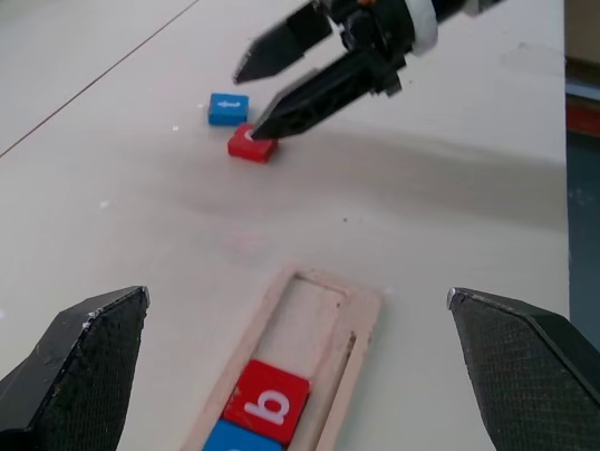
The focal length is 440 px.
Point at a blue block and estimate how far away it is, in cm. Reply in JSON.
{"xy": [228, 108], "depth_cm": 33.7}
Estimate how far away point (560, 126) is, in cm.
35.1
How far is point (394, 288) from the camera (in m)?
0.25
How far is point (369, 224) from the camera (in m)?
0.28
